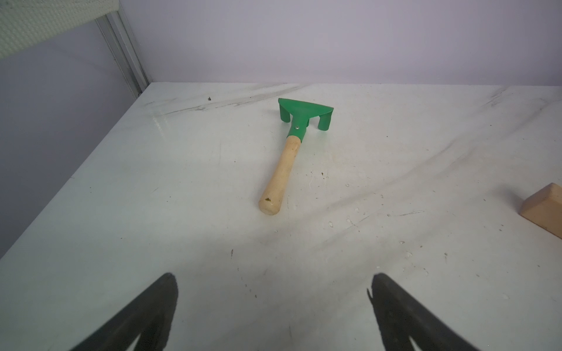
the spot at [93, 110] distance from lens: 0.29 m.
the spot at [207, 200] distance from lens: 0.21 m.
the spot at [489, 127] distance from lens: 0.30 m.
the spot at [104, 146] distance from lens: 0.27 m.
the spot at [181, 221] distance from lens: 0.19 m.
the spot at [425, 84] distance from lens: 0.38 m.
